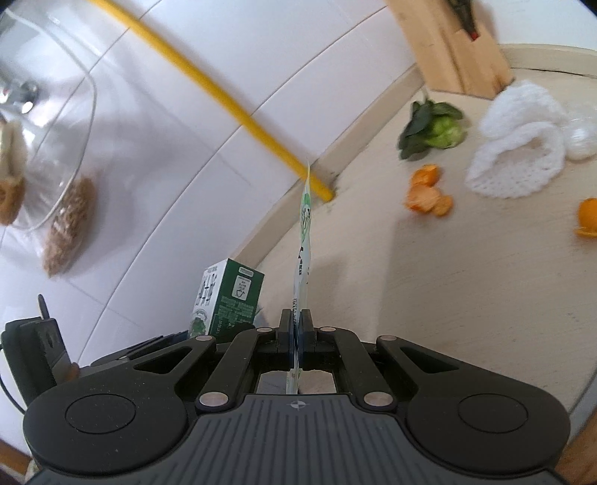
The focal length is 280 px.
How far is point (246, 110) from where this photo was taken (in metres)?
0.37

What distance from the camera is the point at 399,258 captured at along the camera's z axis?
0.27 m

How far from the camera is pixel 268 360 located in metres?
0.09

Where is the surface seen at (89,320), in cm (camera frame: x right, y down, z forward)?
(-39.0, 12.5, 40.2)

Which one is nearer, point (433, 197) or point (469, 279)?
point (469, 279)

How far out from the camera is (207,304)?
0.22 m

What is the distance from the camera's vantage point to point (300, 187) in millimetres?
433

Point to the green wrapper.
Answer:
(304, 239)

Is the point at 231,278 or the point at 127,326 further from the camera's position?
the point at 127,326

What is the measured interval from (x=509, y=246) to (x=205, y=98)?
0.41m

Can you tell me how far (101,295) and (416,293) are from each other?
1.572ft

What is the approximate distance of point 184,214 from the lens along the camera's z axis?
402 millimetres

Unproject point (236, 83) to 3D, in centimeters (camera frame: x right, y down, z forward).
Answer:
(-9.0, -24.8, 34.6)

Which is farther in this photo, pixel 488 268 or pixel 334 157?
pixel 334 157

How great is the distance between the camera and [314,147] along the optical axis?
43.0 centimetres

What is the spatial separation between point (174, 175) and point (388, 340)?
38.4 centimetres

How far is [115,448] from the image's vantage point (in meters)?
0.03

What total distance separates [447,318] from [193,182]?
0.37m
